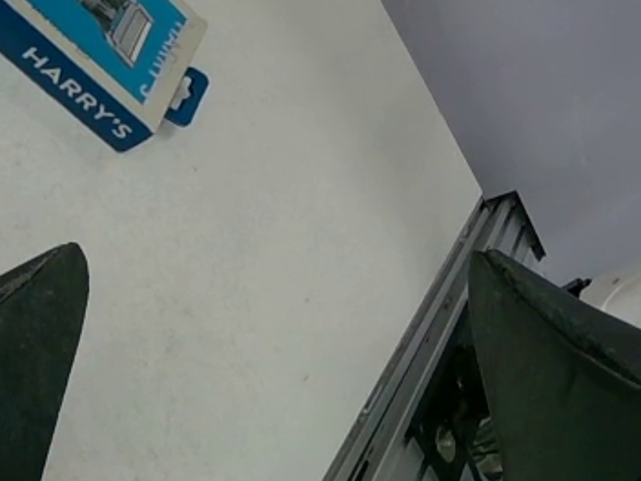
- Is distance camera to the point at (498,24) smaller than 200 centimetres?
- Yes
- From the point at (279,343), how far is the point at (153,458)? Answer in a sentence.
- In the real scene, the point at (279,343) and the point at (153,458) are separated by 13.1 centimetres, point to point.
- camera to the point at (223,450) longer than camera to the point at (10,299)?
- Yes
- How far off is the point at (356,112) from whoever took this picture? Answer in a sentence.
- The distance from the camera to the point at (356,112) is 67.1 centimetres.
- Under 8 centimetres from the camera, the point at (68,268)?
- No
